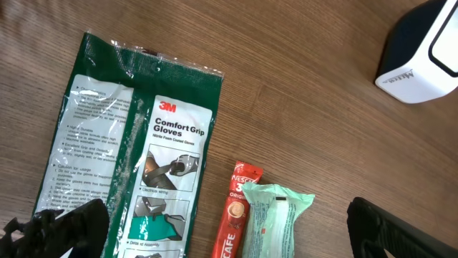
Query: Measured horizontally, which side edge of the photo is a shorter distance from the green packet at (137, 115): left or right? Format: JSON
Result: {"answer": "left"}
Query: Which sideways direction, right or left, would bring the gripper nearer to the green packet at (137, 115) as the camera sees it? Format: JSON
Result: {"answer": "left"}
